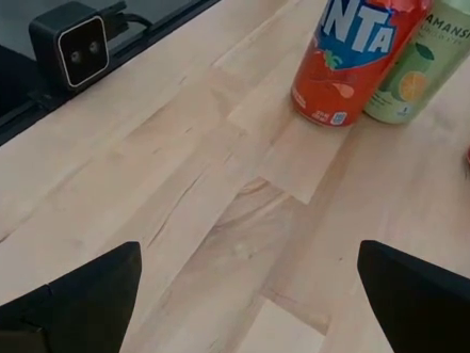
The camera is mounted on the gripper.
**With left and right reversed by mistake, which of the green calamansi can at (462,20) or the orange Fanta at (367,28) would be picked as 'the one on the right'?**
the orange Fanta

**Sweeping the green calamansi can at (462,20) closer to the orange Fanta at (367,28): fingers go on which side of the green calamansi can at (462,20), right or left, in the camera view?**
right

